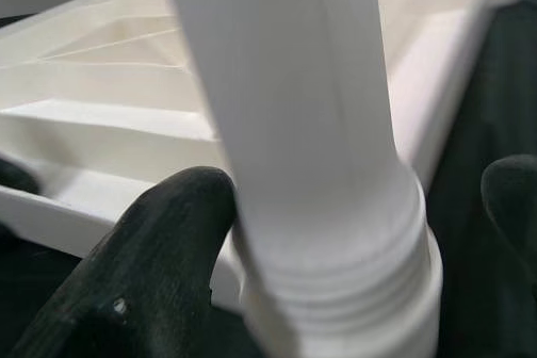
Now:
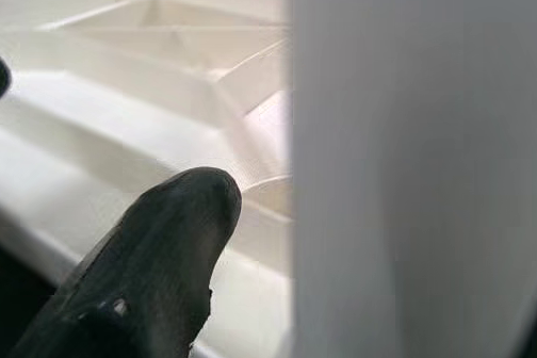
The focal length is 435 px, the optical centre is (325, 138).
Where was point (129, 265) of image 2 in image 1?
on the gripper
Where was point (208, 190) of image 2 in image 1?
on the gripper
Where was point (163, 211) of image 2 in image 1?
on the gripper
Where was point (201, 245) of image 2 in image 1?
on the gripper
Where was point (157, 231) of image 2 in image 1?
on the gripper
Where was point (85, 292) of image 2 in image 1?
on the gripper
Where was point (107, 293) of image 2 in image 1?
on the gripper
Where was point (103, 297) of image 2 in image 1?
on the gripper
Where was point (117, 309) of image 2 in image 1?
on the gripper
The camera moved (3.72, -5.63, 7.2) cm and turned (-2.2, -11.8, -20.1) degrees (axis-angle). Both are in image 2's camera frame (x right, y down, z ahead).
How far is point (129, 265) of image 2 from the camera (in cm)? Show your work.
In image 1: it moves with the camera, so can't triangulate
Estimated depth: about 6.1 cm
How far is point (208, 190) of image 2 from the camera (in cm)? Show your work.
In image 1: it moves with the camera, so can't triangulate
Estimated depth: about 8.4 cm
